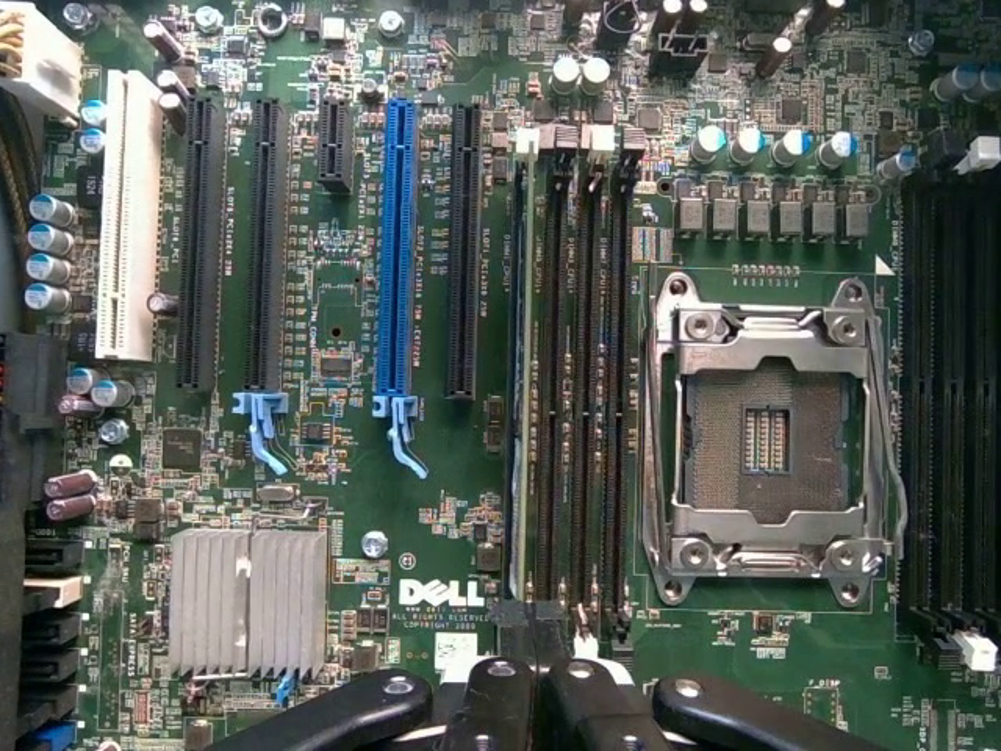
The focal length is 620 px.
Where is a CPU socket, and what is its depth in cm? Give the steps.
Position in the image: (767, 429)
Opposite edges: (764, 575), (766, 306)
Apparent size = sqrt((766 - 764)^2 + (575 - 306)^2) = 269 px
Real size: about 8.3 cm
Depth = focal length * real size / apparent size = 620 * 8.3 / 269 = 19.1 cm
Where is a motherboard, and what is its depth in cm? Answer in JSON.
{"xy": [457, 316], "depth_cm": 18.9}
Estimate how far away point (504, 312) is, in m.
0.20
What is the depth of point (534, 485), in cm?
19.1
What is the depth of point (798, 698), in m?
0.19
